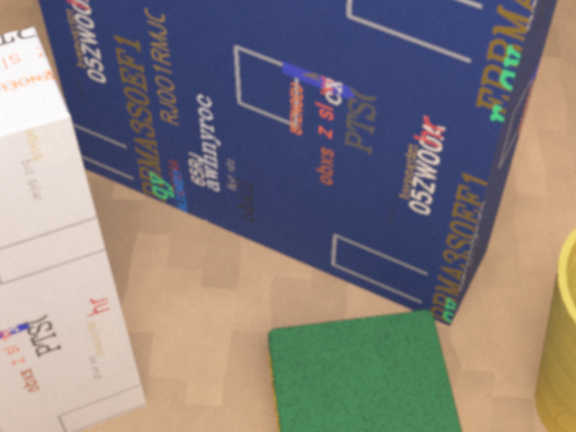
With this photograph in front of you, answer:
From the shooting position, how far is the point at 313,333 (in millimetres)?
426

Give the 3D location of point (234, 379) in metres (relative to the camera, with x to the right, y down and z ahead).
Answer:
(-0.024, 0.072, 0.443)

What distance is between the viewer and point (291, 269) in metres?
0.48

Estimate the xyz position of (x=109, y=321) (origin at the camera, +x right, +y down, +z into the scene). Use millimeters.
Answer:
(-66, 39, 373)

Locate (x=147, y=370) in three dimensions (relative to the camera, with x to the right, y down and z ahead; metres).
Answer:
(-0.062, 0.068, 0.446)

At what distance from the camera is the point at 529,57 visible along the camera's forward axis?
340 mm

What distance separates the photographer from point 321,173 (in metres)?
0.42

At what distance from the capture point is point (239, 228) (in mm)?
483

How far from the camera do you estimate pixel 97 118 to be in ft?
1.54

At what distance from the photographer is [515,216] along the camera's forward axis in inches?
19.50

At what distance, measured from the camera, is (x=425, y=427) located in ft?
1.31

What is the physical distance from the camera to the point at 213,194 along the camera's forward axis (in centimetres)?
47.1
